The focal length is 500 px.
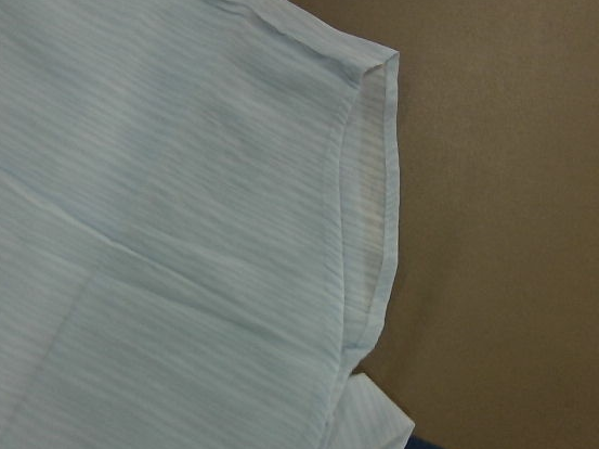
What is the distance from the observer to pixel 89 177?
0.265 m

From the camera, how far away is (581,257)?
0.278m

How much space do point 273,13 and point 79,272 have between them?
17.6 centimetres

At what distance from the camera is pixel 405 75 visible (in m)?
0.281

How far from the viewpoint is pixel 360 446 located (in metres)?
0.253

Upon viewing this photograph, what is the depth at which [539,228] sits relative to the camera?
0.910 ft

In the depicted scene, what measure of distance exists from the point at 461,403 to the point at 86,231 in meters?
0.219

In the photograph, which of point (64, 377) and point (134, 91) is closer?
point (64, 377)

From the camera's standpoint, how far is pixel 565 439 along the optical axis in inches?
10.52

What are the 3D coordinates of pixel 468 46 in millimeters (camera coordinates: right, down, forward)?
(95, -100, 286)

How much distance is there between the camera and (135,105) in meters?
0.271

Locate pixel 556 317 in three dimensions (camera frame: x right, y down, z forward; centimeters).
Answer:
(13.9, 5.0, 27.4)

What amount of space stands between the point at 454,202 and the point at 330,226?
0.069m

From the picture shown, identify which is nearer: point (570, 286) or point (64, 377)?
point (64, 377)

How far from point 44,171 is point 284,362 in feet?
0.531

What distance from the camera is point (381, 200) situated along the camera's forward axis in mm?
268

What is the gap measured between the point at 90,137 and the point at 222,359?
138 millimetres

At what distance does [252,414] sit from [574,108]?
0.243m

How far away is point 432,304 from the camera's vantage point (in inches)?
10.57

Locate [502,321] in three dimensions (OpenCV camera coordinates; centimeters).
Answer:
(10.9, 5.2, 27.1)
